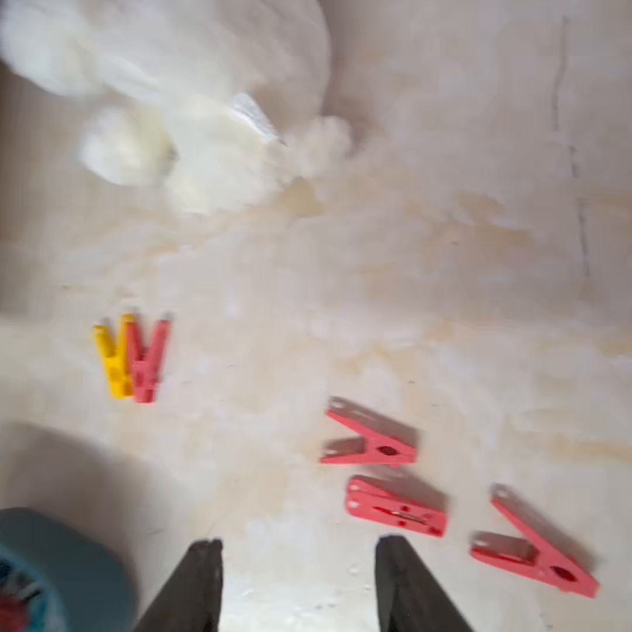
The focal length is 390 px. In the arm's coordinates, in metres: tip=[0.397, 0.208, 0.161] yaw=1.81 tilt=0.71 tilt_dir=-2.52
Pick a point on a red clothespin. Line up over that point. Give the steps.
Red clothespin: pixel (374, 504)
Going straight down, the gripper lands at: (374, 492)
Error right in the picture: about 0.001 m
Error up in the picture: about -0.005 m
Picture right, in the arm's axes = (cos(yaw), sin(yaw)) = (cos(1.81), sin(1.81)) = (-0.237, 0.972)
Picture up, in the arm's axes = (-sin(yaw), cos(yaw)) = (-0.972, -0.237)
Move = error right * picture right + error up * picture up = 0.001 * (-0.237, 0.972) + (-0.005) * (-0.972, -0.237) = (0.005, 0.002) m
New position = tip + move = (0.397, 0.208) + (0.005, 0.002) = (0.402, 0.210) m
Distance to move = sqrt(0.005^2 + 0.002^2) = 0.005 m
Lined up to begin with (within 0.02 m)? 0.005 < 0.02, so yes
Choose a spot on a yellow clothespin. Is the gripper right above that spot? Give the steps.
Yellow clothespin: pixel (112, 353)
Going straight down, the gripper lands at: (374, 492)
Error right in the picture: about -0.187 m
Error up in the picture: about 0.081 m
Picture right, in the arm's axes = (cos(yaw), sin(yaw)) = (cos(1.81), sin(1.81)) = (-0.237, 0.972)
Picture up, in the arm's axes = (-sin(yaw), cos(yaw)) = (-0.972, -0.237)
Move = error right * picture right + error up * picture up = -0.187 * (-0.237, 0.972) + 0.081 * (-0.972, -0.237) = (-0.034, -0.201) m
New position = tip + move = (0.397, 0.208) + (-0.034, -0.201) = (0.363, 0.007) m
Distance to move = sqrt((-0.034)^2 + (-0.201)^2) = 0.204 m
Lined up (within 0.02 m)? 0.204 >= 0.02, so no
